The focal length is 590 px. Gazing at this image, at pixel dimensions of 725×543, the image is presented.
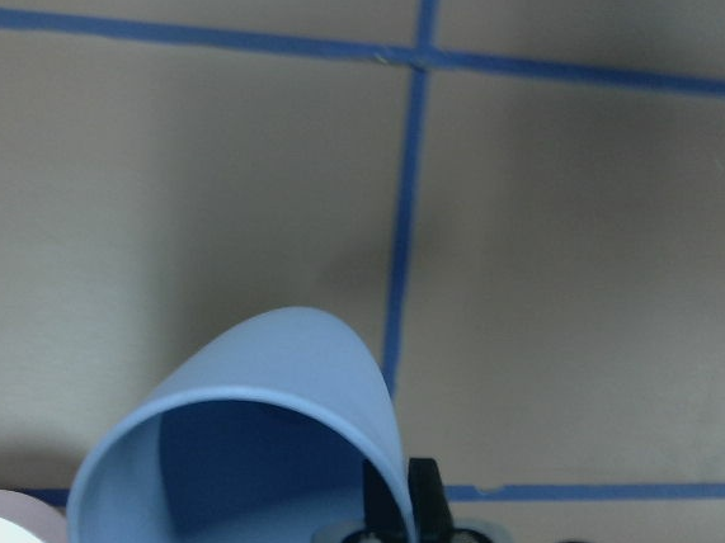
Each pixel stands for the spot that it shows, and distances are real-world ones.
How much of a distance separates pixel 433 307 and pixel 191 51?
182mm

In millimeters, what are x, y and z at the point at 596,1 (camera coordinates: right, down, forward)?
(126, -146, 323)

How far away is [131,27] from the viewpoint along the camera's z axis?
29.2 cm

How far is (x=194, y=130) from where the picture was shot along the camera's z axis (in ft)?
0.98

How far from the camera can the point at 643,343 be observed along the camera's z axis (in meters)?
0.34

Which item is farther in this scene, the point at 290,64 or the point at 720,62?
the point at 720,62

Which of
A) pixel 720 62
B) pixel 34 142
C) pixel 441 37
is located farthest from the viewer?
pixel 720 62

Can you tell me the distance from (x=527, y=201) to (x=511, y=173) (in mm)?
18

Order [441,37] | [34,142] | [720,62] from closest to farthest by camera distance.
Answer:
[34,142], [441,37], [720,62]

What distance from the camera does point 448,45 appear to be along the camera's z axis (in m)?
0.31

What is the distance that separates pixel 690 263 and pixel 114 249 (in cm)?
31.7

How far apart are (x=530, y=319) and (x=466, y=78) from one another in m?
0.14

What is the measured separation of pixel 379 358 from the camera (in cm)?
31.9

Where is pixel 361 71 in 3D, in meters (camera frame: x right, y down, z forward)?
(-0.001, -0.104, 0.309)

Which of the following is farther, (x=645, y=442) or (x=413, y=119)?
(x=645, y=442)

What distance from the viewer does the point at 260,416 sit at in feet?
0.75

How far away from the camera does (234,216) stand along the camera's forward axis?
0.999 ft

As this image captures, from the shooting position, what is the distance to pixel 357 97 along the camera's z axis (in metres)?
0.31

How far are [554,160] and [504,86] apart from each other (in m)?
0.05

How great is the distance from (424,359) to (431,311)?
0.03 m

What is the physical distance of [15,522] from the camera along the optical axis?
267mm

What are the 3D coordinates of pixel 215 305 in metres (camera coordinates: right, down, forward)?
(-0.077, 0.018, 0.306)

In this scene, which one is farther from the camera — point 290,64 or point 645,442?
point 645,442
